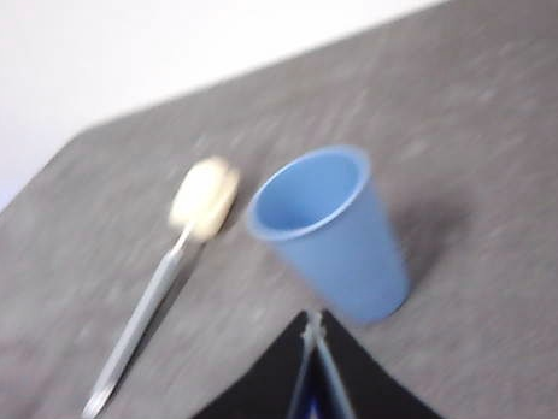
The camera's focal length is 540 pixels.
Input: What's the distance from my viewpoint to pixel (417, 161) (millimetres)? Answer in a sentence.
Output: I'd estimate 485 millimetres.
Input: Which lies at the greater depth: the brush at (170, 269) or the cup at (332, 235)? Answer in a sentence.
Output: The more distant is the brush.
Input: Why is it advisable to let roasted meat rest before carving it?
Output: Resting allows the juices to redistribute, so that less liquid is lost when the meat is carved.
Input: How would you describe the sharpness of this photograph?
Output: Blurry and out of focus
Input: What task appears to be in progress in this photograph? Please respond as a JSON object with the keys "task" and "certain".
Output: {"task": "possibly reaching for or manipulating a blue cup or a pale-headed brush-like tool", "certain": false}
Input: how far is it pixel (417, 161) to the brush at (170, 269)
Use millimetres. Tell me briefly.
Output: Straight line: 263 millimetres.
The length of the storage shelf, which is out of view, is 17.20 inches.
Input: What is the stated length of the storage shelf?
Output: 17.20 inches
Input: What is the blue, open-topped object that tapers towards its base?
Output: A cup
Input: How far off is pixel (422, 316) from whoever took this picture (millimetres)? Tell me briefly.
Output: 358 millimetres or so.
